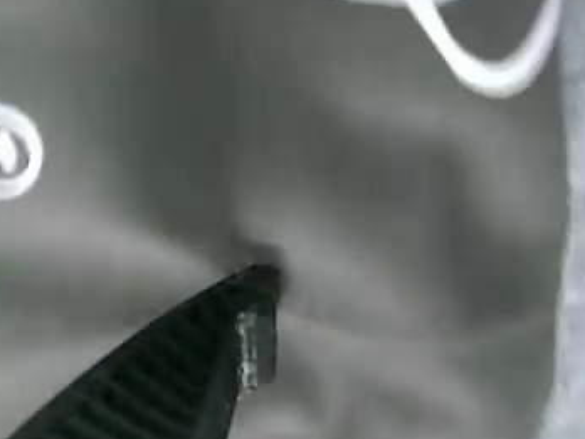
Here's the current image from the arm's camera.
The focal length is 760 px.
From the viewpoint of this photo, pixel x=569, y=86 is 0.13 m away.
The distance from the camera to pixel x=157, y=407 is 0.10 m.
The z-distance from the camera to pixel x=184, y=416 is 0.10 m.
In camera coordinates, pixel x=563, y=7 has a depth of 0.12 m.
Pixel x=234, y=375 appears at a camera distance of 0.12 m.
The range from the camera to pixel x=147, y=370 is 0.11 m.
